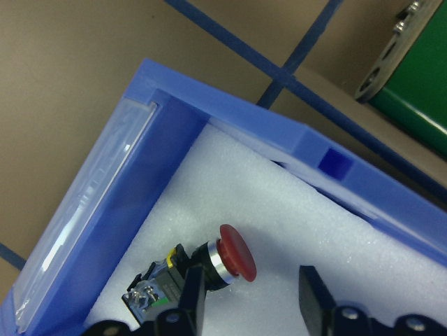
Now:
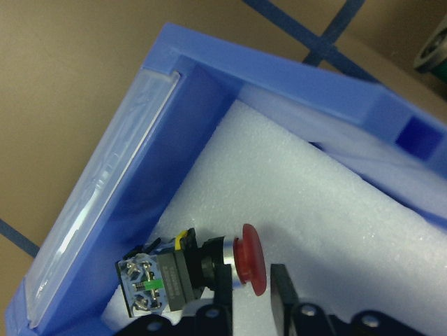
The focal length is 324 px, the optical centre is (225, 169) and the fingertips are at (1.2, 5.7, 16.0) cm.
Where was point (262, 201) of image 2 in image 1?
[232, 212]
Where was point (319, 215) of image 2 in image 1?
[281, 224]
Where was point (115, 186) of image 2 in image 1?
[99, 201]
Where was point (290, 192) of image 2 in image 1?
[256, 204]
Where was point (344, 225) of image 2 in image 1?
[303, 231]
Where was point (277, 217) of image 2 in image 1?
[245, 226]
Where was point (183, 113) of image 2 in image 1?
[160, 137]
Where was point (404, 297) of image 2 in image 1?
[357, 294]
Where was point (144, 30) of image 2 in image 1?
[125, 60]
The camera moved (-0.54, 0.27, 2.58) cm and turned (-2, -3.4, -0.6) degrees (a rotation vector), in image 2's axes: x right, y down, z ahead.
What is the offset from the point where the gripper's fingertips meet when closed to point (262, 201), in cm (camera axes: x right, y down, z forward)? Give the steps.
In image 1: (232, 212)
Lens distortion: small, but the point shifts too little to triangulate reliably
Estimated depth: about 19.8 cm
Right of the camera = (x - centre x) * depth / focal length = (262 - 225) * 19.8 / 324 = 2.3 cm
Down from the camera = (y - centre y) * depth / focal length = (201 - 169) * 19.8 / 324 = 2.0 cm
From the fingertips = (right, down, depth) - fingertips = (2.3, 2.0, 19.8) - (1.2, 5.7, 16.0) = (1.1, -3.7, 3.8) cm
Between the fingers? no
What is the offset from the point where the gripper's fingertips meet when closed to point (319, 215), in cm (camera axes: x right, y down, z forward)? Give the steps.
In image 1: (281, 224)
Lens distortion: small
With the camera's turn undone = (281, 224) rotated by (2, 3.4, 0.6) degrees = (300, 214)
Parallax in x = 300 - 319 = -19 px
Pixels from centre = 300 - 225 = 75 px
Depth = (focal length * move right - pixels from centre * move ahead) / parallax = (324 * (-0.54) - 75 * 2.58) / (-19) = (-174.96 - 193.5) / (-19) = -368.46 / (-19) = 19.4 cm
Right of the camera = (x - centre x) * depth / focal length = (319 - 225) * 19.4 / 324 = 5.6 cm
Down from the camera = (y - centre y) * depth / focal length = (215 - 169) * 19.4 / 324 = 2.8 cm
From the fingertips = (right, down, depth) - fingertips = (5.6, 2.8, 19.4) - (1.2, 5.7, 16.0) = (4.4, -2.9, 3.4) cm
Between the fingers? no
